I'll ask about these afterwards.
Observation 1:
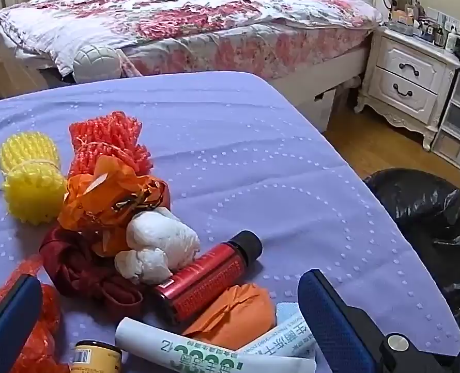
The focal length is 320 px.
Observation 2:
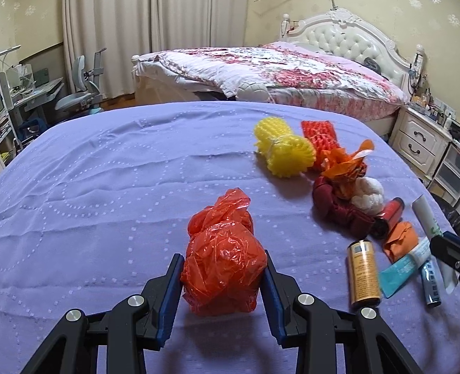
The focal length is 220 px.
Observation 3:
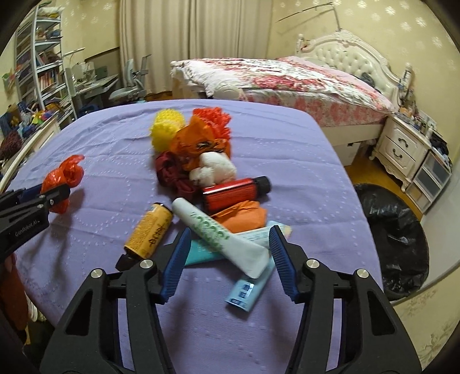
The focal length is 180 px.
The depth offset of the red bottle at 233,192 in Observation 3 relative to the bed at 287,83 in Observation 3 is -50.2 cm.
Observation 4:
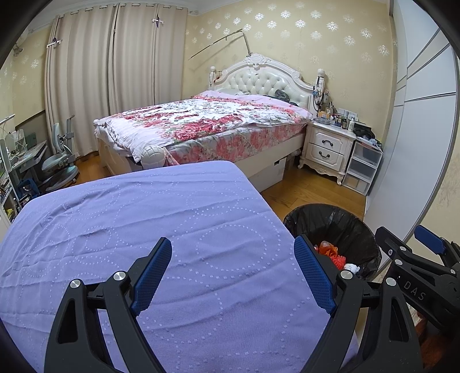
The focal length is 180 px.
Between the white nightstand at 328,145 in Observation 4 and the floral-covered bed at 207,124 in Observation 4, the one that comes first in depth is the floral-covered bed.
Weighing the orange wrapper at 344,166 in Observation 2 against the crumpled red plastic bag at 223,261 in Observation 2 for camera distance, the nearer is the crumpled red plastic bag.
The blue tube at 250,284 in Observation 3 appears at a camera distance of 11.1 cm.
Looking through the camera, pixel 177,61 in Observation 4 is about 239.2 cm away.
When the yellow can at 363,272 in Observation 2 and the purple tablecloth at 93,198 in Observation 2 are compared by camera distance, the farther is the purple tablecloth.
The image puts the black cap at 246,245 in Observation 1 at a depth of 18.1 cm.
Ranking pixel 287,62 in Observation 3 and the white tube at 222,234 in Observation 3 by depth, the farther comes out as pixel 287,62 in Observation 3.
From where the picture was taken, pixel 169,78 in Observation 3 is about 230.1 cm away.
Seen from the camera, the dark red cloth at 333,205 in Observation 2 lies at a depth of 17.9 cm.
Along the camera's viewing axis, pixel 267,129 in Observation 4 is 108.8 cm out.
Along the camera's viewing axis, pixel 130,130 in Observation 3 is 30.0 cm out.
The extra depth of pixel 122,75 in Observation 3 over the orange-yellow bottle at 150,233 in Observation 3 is 178.3 cm.
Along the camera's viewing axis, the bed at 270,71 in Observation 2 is 68.1 cm out.
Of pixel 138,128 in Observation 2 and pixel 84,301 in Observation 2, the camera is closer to pixel 84,301 in Observation 2.
